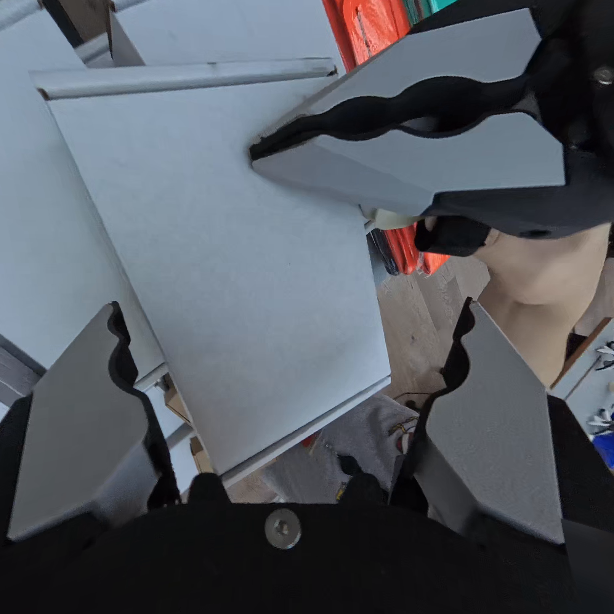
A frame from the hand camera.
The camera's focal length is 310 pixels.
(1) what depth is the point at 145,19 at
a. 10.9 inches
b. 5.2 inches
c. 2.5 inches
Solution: b
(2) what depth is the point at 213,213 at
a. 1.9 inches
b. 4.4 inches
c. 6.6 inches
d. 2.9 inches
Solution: b
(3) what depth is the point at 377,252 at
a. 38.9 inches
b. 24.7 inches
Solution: a
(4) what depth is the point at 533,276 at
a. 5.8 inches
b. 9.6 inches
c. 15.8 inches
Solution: a
